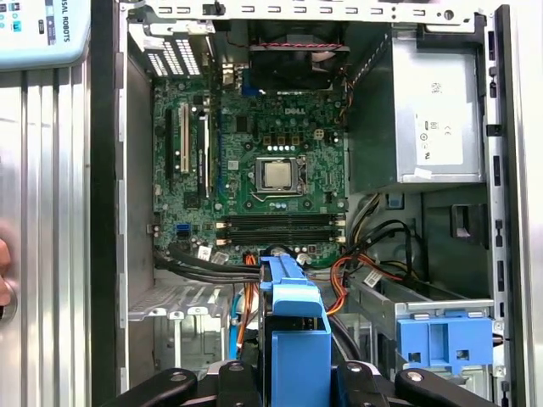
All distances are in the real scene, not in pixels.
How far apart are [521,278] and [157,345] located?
0.404m

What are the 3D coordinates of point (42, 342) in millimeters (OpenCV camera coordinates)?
(-294, 173, 426)

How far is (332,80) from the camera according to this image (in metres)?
0.367

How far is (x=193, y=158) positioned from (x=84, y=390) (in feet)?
1.075

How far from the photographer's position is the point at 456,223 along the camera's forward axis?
0.986 ft

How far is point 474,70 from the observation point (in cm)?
30.3

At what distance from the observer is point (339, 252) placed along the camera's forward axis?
42.5 centimetres

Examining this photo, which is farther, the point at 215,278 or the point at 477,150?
the point at 215,278

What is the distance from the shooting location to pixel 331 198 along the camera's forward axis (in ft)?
1.406

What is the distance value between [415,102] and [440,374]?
0.239 meters

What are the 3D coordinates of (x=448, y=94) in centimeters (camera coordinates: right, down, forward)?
(16.0, -10.3, 30.1)

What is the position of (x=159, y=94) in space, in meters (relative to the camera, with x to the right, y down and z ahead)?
(-0.144, -0.144, 0.426)

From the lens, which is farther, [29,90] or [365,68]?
[29,90]

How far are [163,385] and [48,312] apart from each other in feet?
1.400

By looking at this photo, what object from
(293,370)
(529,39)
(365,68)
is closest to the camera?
(293,370)

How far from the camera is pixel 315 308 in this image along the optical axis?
0.369 feet

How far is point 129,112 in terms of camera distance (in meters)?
0.351

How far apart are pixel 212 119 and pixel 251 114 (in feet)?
0.266

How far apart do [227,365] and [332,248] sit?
0.334m

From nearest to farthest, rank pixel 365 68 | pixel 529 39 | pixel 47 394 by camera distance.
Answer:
pixel 529 39
pixel 365 68
pixel 47 394

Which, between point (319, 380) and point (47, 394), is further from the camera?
point (47, 394)

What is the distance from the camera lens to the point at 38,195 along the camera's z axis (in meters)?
0.431

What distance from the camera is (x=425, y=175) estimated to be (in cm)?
29.7
